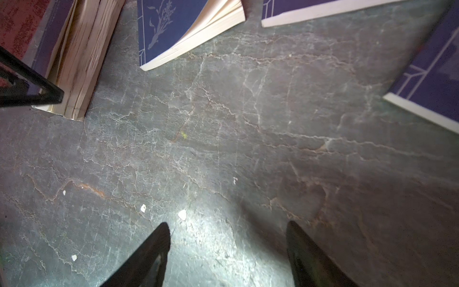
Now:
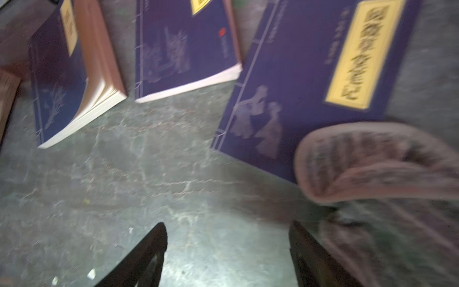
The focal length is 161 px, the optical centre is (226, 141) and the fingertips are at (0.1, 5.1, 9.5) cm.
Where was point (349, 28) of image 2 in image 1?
out of view
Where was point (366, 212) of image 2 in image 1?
out of view
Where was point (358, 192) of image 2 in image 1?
out of view
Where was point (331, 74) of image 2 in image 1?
out of view
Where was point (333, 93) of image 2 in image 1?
out of view
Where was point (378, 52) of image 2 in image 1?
out of view
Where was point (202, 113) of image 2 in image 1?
[366, 45]
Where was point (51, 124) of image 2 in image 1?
[155, 44]
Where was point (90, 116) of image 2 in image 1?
[199, 38]
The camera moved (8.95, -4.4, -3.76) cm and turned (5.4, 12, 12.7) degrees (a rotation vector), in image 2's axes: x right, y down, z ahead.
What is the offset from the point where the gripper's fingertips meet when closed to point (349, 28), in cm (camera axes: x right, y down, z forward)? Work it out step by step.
Match in image 1: out of view, so can't triangulate
Estimated depth ≈ 15.5 cm
Right of the camera ≈ 11.9 cm
Down from the camera ≈ -10.2 cm
From the fingertips = (right, down, depth) - fingertips = (11.9, -10.2, 15.5) - (0.1, 5.1, 9.5) = (11.8, -15.3, 6.0) cm
Between the fingers? no
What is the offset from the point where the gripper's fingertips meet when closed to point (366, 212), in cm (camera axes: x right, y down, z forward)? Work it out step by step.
Match in image 1: out of view, so can't triangulate
Estimated depth ≈ 11.0 cm
Right of the camera ≈ 9.6 cm
Down from the camera ≈ 4.5 cm
From the fingertips = (right, down, depth) - fingertips = (9.6, 4.5, 11.0) - (0.1, 5.1, 9.5) = (9.5, -0.6, 1.5) cm
Between the fingers? no
